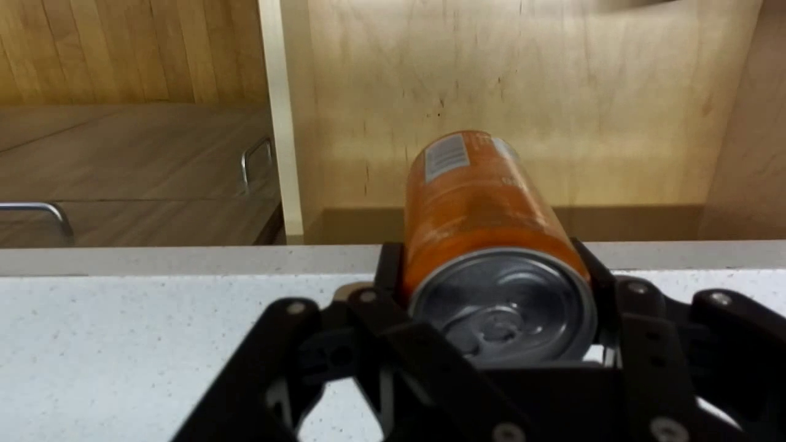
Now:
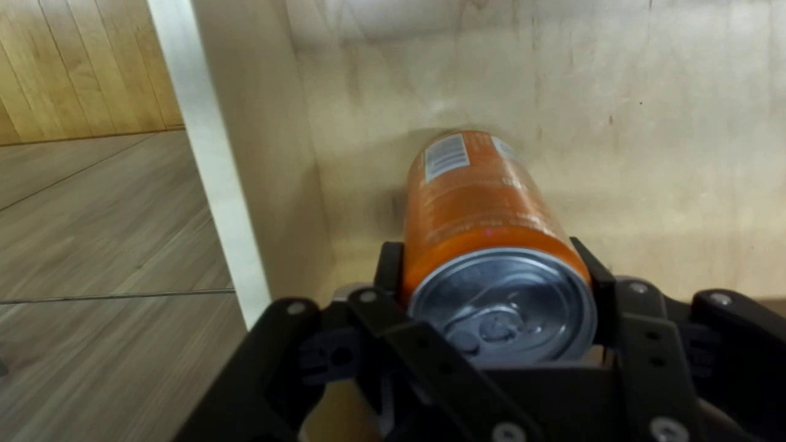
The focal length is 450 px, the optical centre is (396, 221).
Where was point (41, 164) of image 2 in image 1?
[34, 119]
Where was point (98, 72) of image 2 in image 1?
[85, 44]
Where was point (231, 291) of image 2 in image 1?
[235, 199]
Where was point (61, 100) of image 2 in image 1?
[44, 67]
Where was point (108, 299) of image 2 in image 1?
[137, 201]
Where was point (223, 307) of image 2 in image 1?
[231, 207]
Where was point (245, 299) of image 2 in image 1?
[277, 153]
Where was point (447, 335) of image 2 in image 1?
moved
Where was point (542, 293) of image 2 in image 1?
moved
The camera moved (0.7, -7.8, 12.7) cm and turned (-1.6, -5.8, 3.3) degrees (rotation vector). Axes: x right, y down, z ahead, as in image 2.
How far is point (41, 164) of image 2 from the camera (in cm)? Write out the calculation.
In image 1: (34, 119)
Lens distortion: small
Corrected for the turn = (34, 119) rotated by (1.6, 5.8, -3.3) degrees = (97, 132)
Disparity in x = 97 - 41 = 56 px
Pixels from centre = 97 - 396 = -299 px
Depth = (focal length × move right - pixels from centre × move ahead) / disparity = (450 × 0.7 - (-299) × 12.7) / 56 = (315 - (-3797.3)) / 56 = 4112.3 / 56 = 73.4 cm
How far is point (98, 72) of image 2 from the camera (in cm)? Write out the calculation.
In image 1: (85, 44)
Lens distortion: small
Corrected for the turn = (85, 44) rotated by (1.6, 5.8, -3.3) degrees = (136, 57)
Disparity in x = 136 - 98 = 38 px
Pixels from centre = 136 - 396 = -260 px
Depth = (focal length × move right - pixels from centre × move ahead) / disparity = (450 × 0.7 - (-260) × 12.7) / 38 = (315 - (-3302)) / 38 = 3617 / 38 = 95.2 cm
